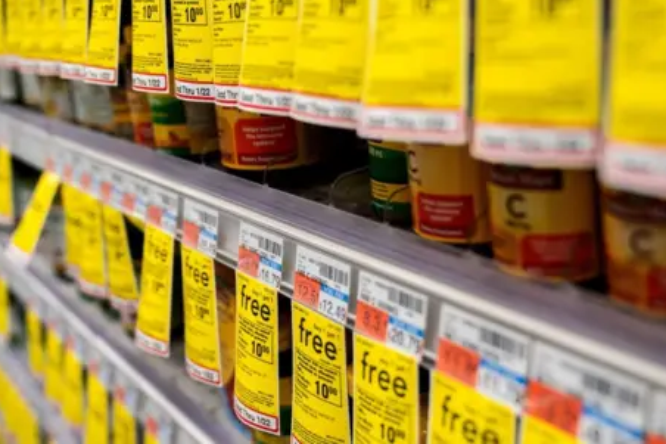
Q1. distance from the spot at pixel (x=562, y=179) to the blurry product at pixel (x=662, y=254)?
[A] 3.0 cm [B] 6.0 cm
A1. B

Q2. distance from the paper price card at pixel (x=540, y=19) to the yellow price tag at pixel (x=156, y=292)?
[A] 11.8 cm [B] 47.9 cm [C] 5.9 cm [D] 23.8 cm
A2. B

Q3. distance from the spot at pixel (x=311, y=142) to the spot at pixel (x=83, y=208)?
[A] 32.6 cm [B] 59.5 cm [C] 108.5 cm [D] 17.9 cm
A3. A

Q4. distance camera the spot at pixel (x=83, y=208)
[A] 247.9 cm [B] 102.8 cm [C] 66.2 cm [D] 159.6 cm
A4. B

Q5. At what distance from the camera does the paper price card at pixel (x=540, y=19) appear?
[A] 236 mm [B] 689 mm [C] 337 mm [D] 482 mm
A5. D

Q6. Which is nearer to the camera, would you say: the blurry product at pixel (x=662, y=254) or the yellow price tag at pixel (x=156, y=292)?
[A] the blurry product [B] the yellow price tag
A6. A

